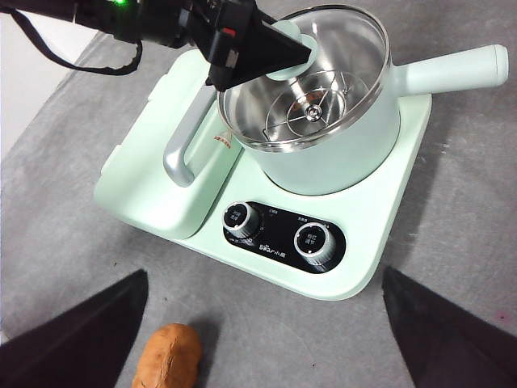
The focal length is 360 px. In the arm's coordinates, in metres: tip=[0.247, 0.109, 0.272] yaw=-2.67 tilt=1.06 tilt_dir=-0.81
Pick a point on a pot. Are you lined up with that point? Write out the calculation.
Pot: at (338, 137)
Spot straight below the gripper: (396, 385)
Offset right in the picture: about 0.011 m, ignoring height (the point only appears left of the landing spot because of the viewpoint)
Offset up in the picture: about 0.154 m
Picture right, in the arm's axes = (cos(yaw), sin(yaw)) = (cos(-2.67), sin(-2.67)) = (-0.891, -0.454)
Picture up, in the arm's axes = (-sin(yaw), cos(yaw)) = (0.454, -0.891)
Move = offset right * picture right + offset up * picture up = 0.011 * (-0.891, -0.454) + 0.154 * (0.454, -0.891) = (0.060, -0.142) m
Goal = tip + move = (0.247, 0.109) + (0.060, -0.142) = (0.307, -0.033) m
Distance to move = sqrt(0.060^2 + (-0.142)^2) = 0.154 m
Lined up (within 0.02 m)? 0.154 >= 0.02, so no
